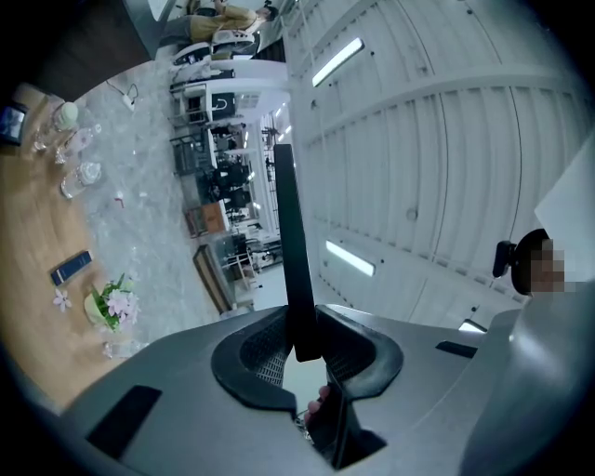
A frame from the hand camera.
Let me know the depth of the point at <282, 298>. Reply in plain English.
Answer:
The depth of the point at <282, 298> is 3.52 m.
Let me know the depth of the point at <311, 119>. Reply in plain English.
Answer:
The depth of the point at <311, 119> is 2.58 m.
Let me know the depth of the point at <180, 152>. Reply in plain English.
Answer:
The depth of the point at <180, 152> is 1.93 m.
Let me know the depth of the point at <249, 266>. Reply in plain English.
Answer:
The depth of the point at <249, 266> is 3.83 m.
Let me know the depth of the point at <298, 116>. Reply in plain English.
Answer:
The depth of the point at <298, 116> is 2.81 m.
Let me know the depth of the point at <342, 254>. Reply in plain English.
Answer:
The depth of the point at <342, 254> is 2.40 m.
Compute the depth of the point at <360, 244> in camera coordinates. Reply in plain English.
Answer:
Along the camera's viewing axis, the point at <360, 244> is 2.42 m out.
